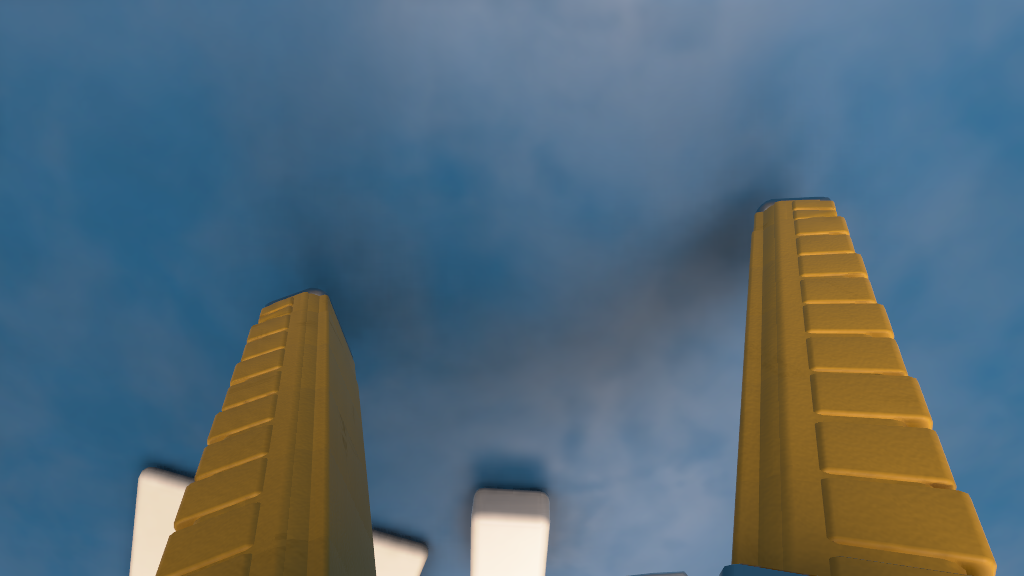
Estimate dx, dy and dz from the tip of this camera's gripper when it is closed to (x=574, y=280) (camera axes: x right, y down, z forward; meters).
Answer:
(0.013, -0.003, 0.019)

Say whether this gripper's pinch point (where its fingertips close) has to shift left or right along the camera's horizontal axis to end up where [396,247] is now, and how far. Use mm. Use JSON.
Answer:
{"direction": "left", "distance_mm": 46}

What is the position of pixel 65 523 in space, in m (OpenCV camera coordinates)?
(-0.193, 0.102, 0.245)

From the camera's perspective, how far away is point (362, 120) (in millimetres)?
168

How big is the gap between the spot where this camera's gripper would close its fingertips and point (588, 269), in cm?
2.5

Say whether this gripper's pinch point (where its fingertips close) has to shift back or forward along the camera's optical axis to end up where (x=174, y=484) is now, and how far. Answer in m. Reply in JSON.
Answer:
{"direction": "forward", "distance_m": 0.056}

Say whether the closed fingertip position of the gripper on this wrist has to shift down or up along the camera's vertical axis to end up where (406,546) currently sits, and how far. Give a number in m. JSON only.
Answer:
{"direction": "down", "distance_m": 0.107}

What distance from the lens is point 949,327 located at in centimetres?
18.9

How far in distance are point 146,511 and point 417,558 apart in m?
0.11

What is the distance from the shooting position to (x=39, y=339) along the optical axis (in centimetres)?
20.6

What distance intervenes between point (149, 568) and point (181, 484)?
5.3 cm

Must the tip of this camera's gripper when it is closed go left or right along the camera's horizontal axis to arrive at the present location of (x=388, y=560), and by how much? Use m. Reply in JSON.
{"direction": "left", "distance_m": 0.059}

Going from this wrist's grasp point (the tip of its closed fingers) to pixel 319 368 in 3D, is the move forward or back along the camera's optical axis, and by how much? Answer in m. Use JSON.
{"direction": "back", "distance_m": 0.044}

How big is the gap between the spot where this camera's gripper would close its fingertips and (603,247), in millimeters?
28

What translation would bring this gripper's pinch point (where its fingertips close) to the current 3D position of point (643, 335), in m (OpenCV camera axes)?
(0.037, 0.016, 0.026)

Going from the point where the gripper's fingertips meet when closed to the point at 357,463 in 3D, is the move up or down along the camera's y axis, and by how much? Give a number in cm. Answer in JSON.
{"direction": "down", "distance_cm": 3.7}

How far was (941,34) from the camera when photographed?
0.15 meters

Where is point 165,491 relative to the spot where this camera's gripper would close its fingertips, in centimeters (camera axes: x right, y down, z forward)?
(-14.5, 8.0, 5.6)

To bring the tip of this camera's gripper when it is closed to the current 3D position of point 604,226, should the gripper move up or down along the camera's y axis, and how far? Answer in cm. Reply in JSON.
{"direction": "up", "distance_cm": 2.0}
